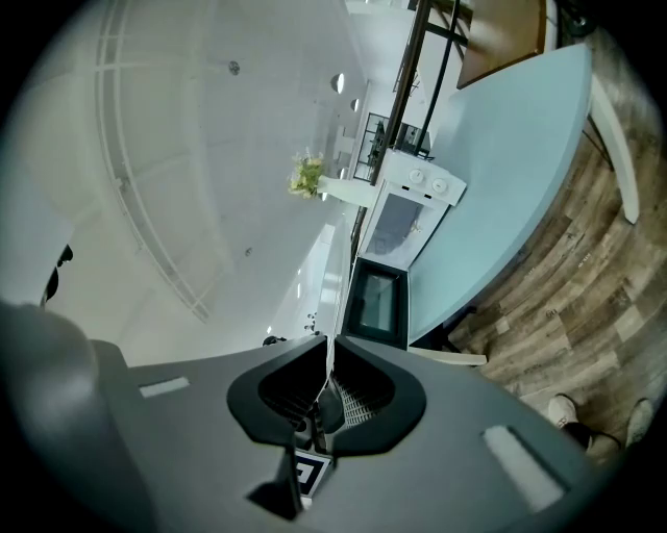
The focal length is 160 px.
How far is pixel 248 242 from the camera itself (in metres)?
3.58

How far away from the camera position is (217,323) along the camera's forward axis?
8.684ft

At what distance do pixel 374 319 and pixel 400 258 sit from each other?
0.914 ft

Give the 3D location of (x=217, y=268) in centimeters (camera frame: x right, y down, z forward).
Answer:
(-240.9, 12.9, 282.3)

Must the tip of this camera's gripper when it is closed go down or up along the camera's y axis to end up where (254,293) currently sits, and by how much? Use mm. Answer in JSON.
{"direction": "down", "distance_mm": 634}

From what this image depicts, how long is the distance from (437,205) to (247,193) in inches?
140.76

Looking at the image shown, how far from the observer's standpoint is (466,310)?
91.2 centimetres

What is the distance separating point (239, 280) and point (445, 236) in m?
3.74

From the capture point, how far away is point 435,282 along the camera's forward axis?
1.443 feet

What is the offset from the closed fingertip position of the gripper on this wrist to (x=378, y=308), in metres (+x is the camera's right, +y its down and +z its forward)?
(0.166, 0.114, 0.429)

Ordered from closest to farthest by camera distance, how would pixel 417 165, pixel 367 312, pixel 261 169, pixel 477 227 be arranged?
pixel 477 227
pixel 417 165
pixel 367 312
pixel 261 169

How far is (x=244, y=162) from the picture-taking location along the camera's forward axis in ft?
8.35

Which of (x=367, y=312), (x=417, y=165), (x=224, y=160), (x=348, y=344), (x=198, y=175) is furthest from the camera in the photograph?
(x=224, y=160)

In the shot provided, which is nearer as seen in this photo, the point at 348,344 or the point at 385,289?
the point at 348,344

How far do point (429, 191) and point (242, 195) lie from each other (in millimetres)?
3489

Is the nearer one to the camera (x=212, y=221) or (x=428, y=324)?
(x=428, y=324)

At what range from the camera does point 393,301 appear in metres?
0.56

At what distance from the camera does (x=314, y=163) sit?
0.56 meters

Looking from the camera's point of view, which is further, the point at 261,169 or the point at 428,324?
the point at 261,169

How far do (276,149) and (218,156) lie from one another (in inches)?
63.00

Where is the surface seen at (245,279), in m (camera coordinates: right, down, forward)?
(-1.994, 0.399, 3.268)

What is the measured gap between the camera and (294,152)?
377.8 centimetres

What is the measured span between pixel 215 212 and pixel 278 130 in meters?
2.36

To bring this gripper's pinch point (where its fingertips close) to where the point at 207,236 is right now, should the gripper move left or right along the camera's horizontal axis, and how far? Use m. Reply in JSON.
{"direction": "left", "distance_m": 2.287}

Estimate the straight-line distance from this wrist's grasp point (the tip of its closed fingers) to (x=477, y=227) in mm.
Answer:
426

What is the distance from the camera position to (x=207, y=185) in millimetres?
2028

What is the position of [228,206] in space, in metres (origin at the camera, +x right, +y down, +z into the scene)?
(-2.047, -1.076, 2.647)
